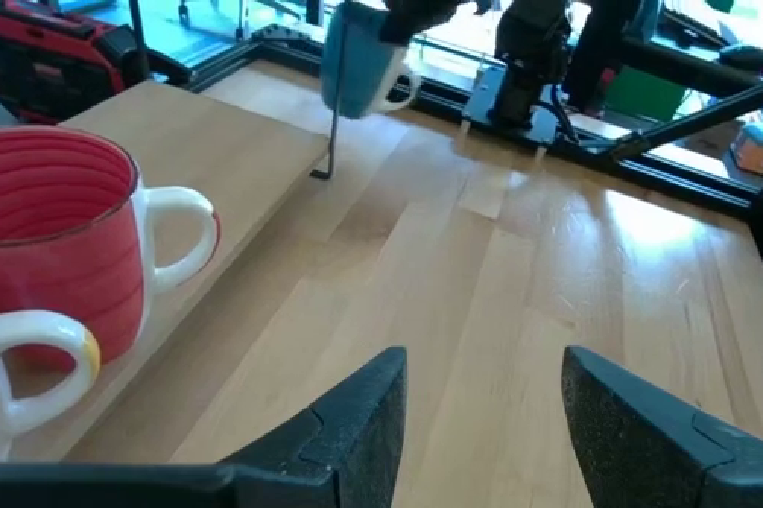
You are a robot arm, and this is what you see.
If this photo were rotated a full 360 degrees, would the blue mug at x=374, y=63 end up to the right or left of the red mug at x=53, y=207? Answer: right
If the image were spun a whole turn in its own plane, would the red mug at x=53, y=207 lie to the right or left of the blue mug at x=374, y=63? Answer: left
With +z pointing forward from the camera, does the blue mug at x=374, y=63 have the lesser z coordinate compared with the red mug at x=53, y=207? Answer: no
